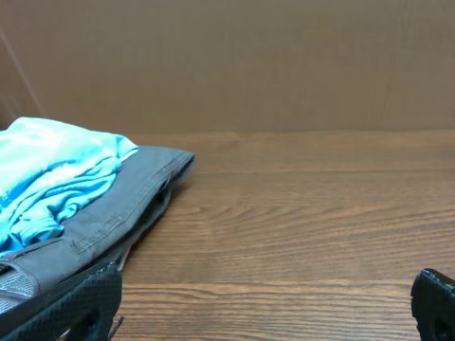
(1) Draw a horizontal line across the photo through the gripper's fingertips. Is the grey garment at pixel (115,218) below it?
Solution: No.
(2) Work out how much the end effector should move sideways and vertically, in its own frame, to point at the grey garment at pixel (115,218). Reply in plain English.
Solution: The in-plane displacement from the gripper axis to the grey garment at pixel (115,218) amounts to 5.8 inches to the left and 3.9 inches down.
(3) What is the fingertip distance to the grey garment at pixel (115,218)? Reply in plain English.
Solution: 9.8 inches.
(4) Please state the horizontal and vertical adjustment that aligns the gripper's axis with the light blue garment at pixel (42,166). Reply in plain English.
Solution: It's 9.1 inches to the left and 2.3 inches down in the gripper's frame.
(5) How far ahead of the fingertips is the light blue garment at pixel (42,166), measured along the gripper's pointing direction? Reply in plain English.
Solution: 8.2 inches from the fingertips.
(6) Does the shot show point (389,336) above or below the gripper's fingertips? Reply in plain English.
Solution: Point (389,336) appears below the gripper's fingertips in the shot.
